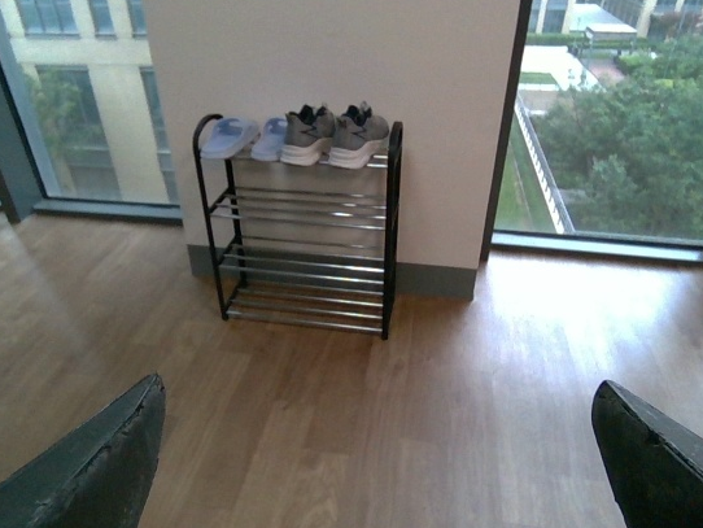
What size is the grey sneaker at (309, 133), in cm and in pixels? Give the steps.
Physical span ~ 12.5 cm
Endpoints: (304, 164), (313, 109)
Apparent span = sqrt((313 - 304)**2 + (164 - 109)**2) = 56 px
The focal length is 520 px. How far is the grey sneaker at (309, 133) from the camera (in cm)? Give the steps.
Distance = focal length * physical span / apparent span = 520 * 12.5 / 56 = 116.1 cm
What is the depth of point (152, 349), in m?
1.372
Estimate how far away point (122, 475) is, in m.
0.083
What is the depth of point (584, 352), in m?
1.322
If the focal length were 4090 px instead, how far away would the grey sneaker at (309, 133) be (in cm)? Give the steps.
Distance = focal length * physical span / apparent span = 4090 * 12.5 / 56 = 912.9 cm
